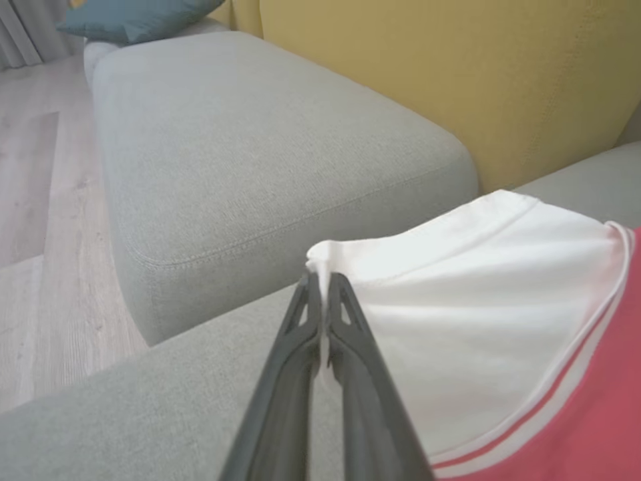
The depth at the spot at (469,67) is 54.1 cm.
The spot at (165,442) is at a depth of 19.3 cm.
Between the spot at (353,86) and the spot at (205,111), the one closer to the camera is the spot at (205,111).
The depth at the spot at (276,113) is 56.4 cm.
Along the camera's viewing axis, the spot at (631,133) is 61.5 cm out.
Straight-line distance, the spot at (631,133) to the spot at (353,86): 55.7 cm.
The spot at (482,145) lies at roughly 57.1 cm from the camera.
